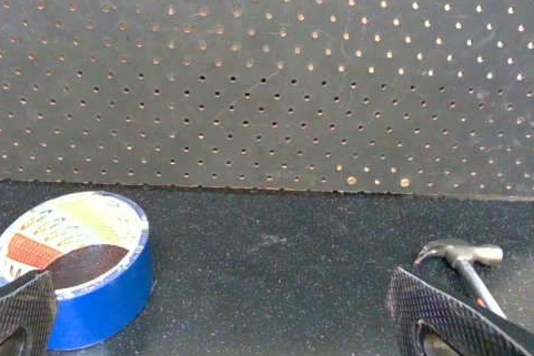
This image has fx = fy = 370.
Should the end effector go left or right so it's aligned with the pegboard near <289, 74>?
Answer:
Right
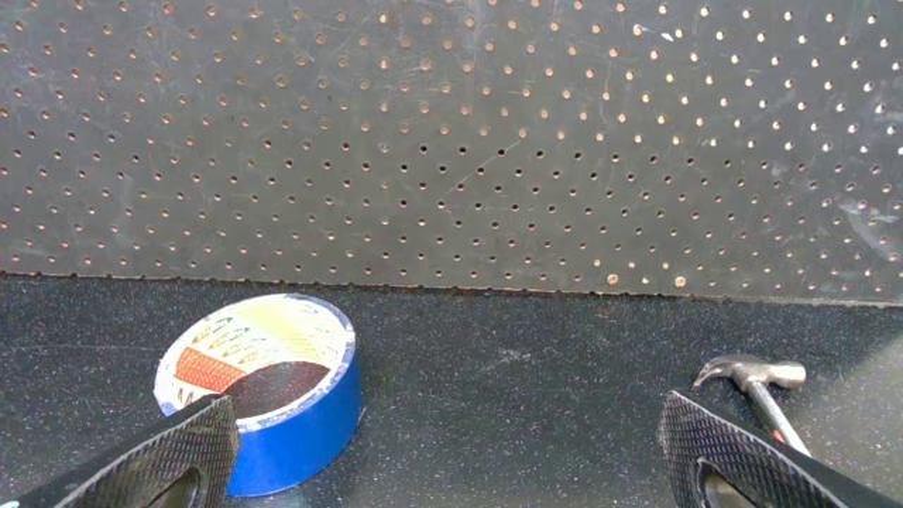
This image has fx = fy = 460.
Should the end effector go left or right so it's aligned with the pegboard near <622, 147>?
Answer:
Right
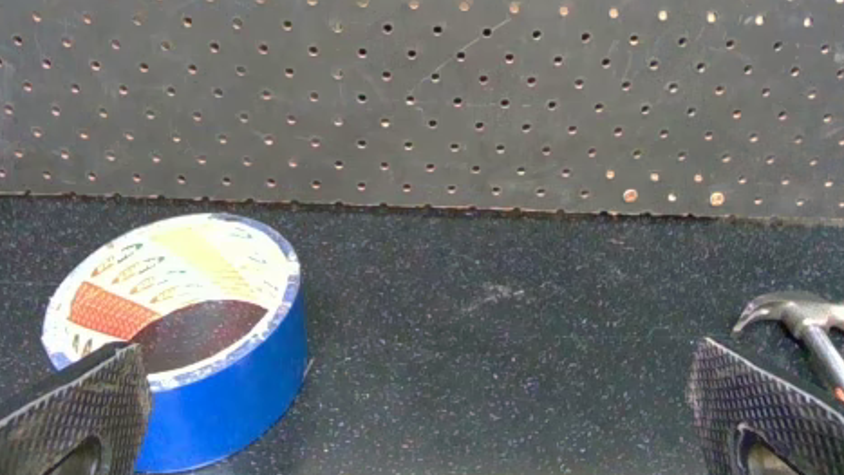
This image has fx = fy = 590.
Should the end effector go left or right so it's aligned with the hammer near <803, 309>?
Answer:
Right
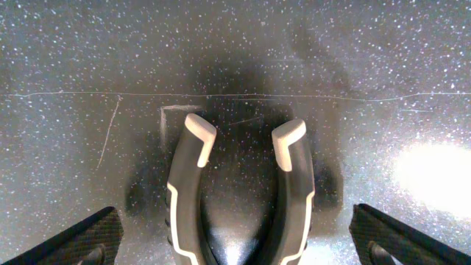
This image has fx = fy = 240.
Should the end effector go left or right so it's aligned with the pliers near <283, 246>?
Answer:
Right
